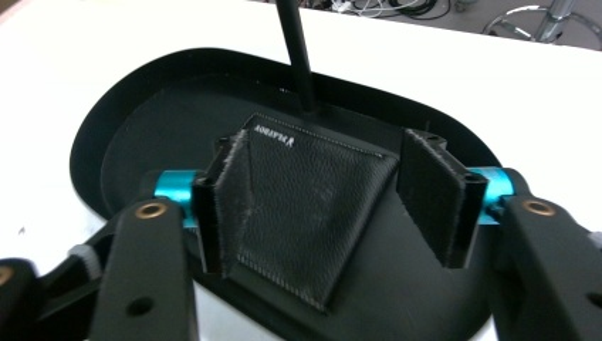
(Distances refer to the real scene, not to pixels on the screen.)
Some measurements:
**Say how far the point at 409,226 is from the point at 112,71.**
Roughly 31.3 cm.

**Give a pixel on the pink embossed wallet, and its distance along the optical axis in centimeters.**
There isn't a pink embossed wallet in this view.

**Does this frame include the wallet?**
Yes.

